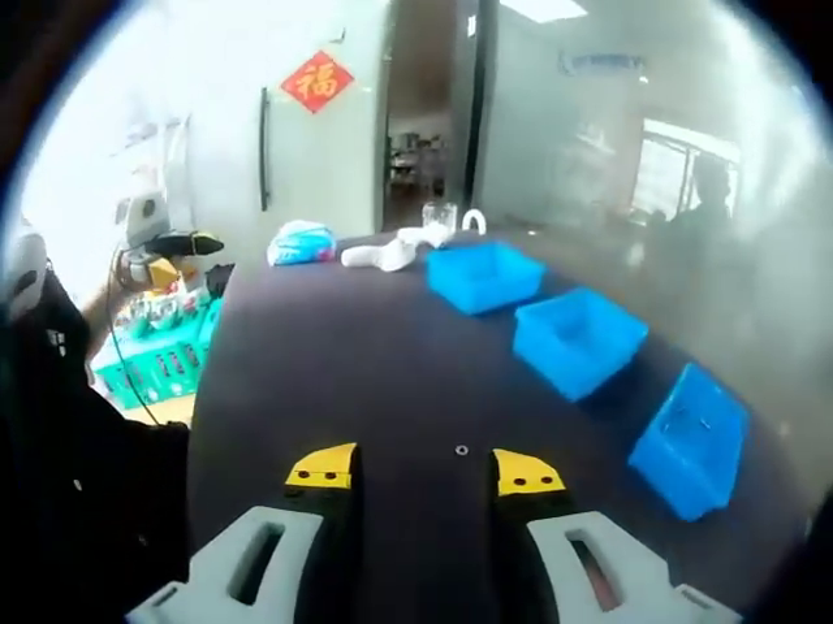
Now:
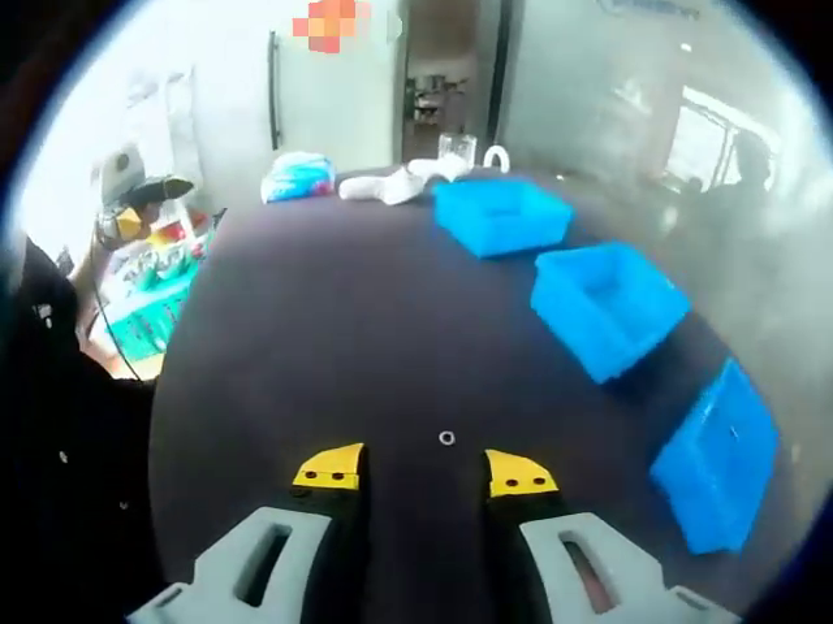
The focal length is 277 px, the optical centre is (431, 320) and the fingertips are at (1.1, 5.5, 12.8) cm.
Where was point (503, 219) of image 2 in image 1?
[485, 281]
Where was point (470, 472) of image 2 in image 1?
[474, 472]
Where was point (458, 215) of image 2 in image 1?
[448, 280]
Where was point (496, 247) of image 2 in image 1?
[481, 305]
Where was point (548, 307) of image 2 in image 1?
[528, 349]
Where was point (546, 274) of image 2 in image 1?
[524, 324]
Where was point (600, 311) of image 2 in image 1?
[571, 347]
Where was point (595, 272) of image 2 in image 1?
[566, 317]
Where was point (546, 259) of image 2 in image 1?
[523, 311]
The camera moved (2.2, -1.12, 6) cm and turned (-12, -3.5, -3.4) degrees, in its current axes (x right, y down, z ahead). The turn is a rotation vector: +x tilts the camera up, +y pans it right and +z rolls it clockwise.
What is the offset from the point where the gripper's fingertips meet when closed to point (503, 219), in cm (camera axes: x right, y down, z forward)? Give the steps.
Same point in image 1: (485, 281)
Lens distortion: small
Corrected for the turn = (485, 281) rotated by (12, 3.5, 3.4) degrees = (510, 222)
Parallax in x = 510 - 503 = 7 px, too small to triangulate
Depth by eye ≈ 27.7 cm
Right of the camera ≈ 7.7 cm
Down from the camera ≈ -11.0 cm
Offset = (right, down, depth) - fingertips = (7.7, -11.0, 27.7) - (1.1, 5.5, 12.8) = (6.6, -16.5, 14.9) cm
Would the fingertips close on that exact spot? no
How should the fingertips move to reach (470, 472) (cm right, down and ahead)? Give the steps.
Same point in image 1: (474, 472)
Lens distortion: too large to triangulate
Depth by eye ≈ 14.7 cm
Right of the camera ≈ 2.3 cm
Down from the camera ≈ 9.1 cm
Offset = (right, down, depth) - fingertips = (2.3, 9.1, 14.7) - (1.1, 5.5, 12.8) = (1.2, 3.6, 1.9) cm
Would the fingertips close on that exact spot? no
